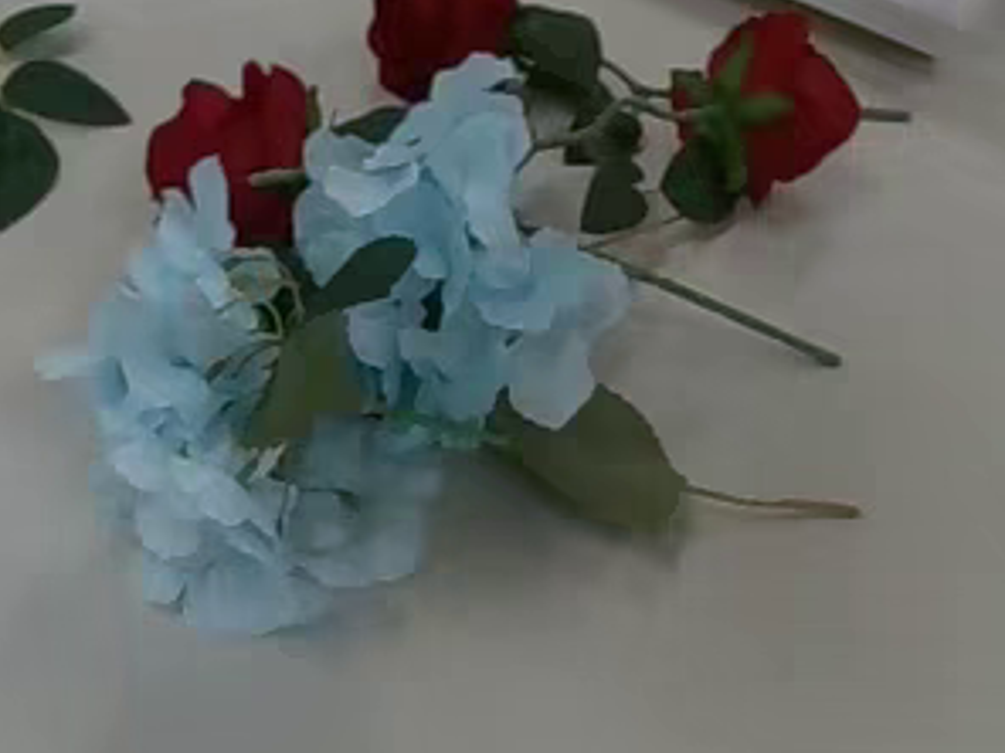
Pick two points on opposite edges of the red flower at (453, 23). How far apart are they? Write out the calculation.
Physical span ≈ 6.4 cm
Edge pixels: (375, 10), (506, 33)
Apparent span = √((506 - 375)² + (33 - 10)²) = 133 px
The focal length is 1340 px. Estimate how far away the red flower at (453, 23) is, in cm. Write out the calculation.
Distance from the camera = focal length × physical span / apparent span = 1340 × 6.4 / 133 = 64.5 cm
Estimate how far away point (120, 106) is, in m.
0.623
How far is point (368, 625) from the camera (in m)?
0.475
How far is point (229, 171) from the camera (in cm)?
52.1
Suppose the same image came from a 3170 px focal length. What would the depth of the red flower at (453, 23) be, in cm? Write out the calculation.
Distance from the camera = focal length × physical span / apparent span = 3170 × 6.4 / 133 = 152.5 cm
